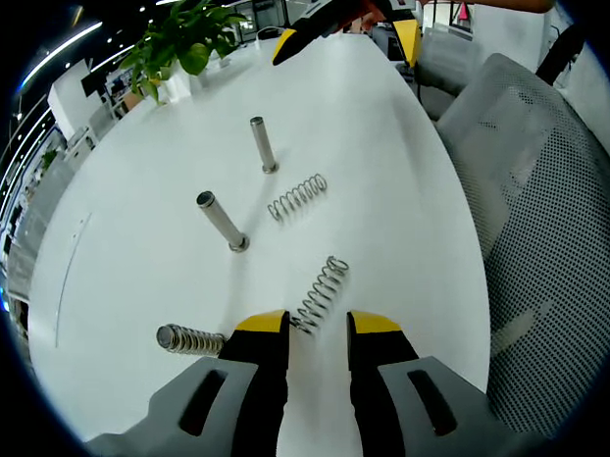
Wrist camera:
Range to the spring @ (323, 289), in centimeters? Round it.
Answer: 13 cm.
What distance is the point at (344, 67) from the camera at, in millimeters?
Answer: Depth: 394 mm.
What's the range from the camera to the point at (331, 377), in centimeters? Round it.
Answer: 10 cm from the camera.
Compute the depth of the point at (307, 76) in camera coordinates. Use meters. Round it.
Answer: Estimated at 0.36 m.
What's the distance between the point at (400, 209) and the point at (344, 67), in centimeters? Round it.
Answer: That's roughly 45 cm.
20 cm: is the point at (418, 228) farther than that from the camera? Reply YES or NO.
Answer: NO
